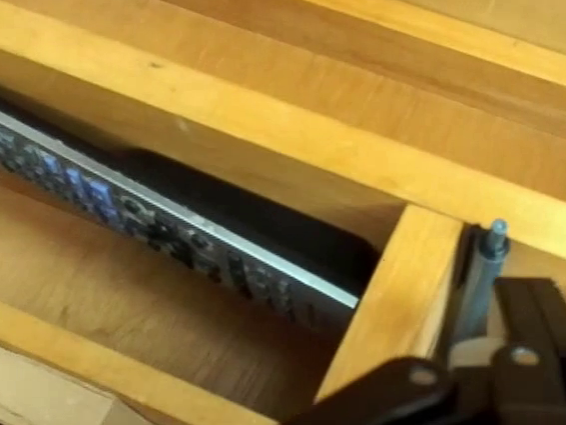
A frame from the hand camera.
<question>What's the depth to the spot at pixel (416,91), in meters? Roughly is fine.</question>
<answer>About 0.41m.</answer>
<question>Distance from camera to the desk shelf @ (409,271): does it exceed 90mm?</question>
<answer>Yep.</answer>
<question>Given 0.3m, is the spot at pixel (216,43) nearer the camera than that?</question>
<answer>Nope.</answer>
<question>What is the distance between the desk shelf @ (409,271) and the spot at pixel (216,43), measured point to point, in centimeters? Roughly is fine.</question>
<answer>About 27cm.</answer>
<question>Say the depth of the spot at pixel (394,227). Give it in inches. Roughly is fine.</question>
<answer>About 9in.</answer>
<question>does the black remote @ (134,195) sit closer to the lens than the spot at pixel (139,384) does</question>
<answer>Nope.</answer>
